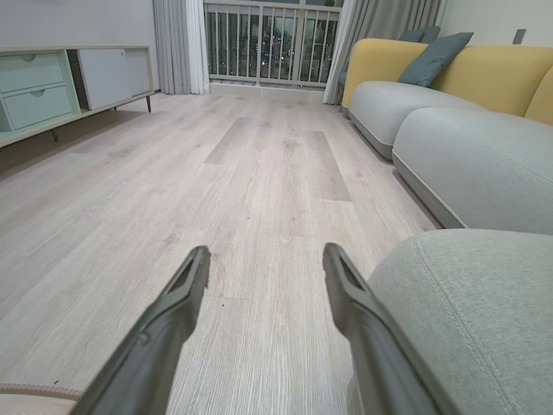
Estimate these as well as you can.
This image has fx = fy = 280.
Q1. What's the extra depth of point x=72, y=73 beyond point x=221, y=222? (Unit: centimetres) Leave out the unit.
A1. 50

Q2. How far off is the low cabinet at x=11, y=86 from whoever took this picture? (Unit: centimetres) Leave out the unit.
A2. 114

Q3. Depth of the seat at x=500, y=312 from the viewer? (Unit: centimetres) Leave out the unit.
A3. 27

